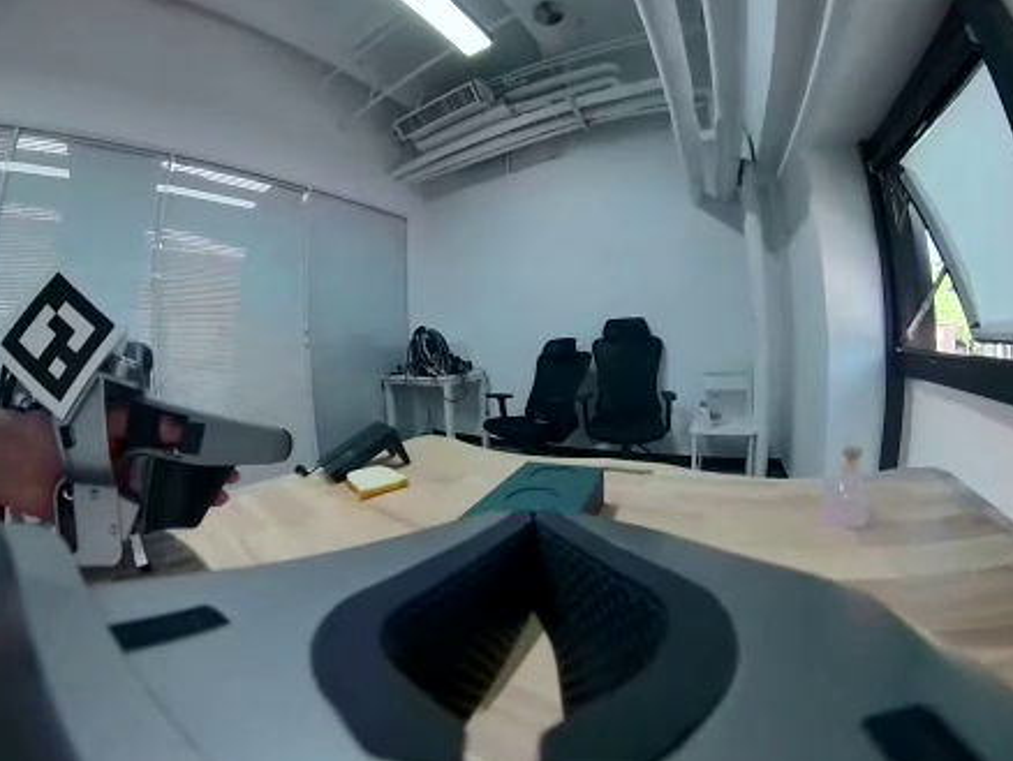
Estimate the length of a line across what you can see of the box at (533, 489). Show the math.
Real size ~ 17.3 cm
Endpoints: (493, 489), (602, 489)
Size in the image = 602 - 493 = 109 px
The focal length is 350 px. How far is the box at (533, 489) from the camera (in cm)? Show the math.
Depth = focal length * real size / size in the image = 350 * 17.3 / 109 = 55.6 cm
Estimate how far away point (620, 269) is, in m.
2.75
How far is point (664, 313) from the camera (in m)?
2.61
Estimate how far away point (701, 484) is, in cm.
63.9
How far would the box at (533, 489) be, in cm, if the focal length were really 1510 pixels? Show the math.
Depth = focal length * real size / size in the image = 1510 * 17.3 / 109 = 239.7 cm
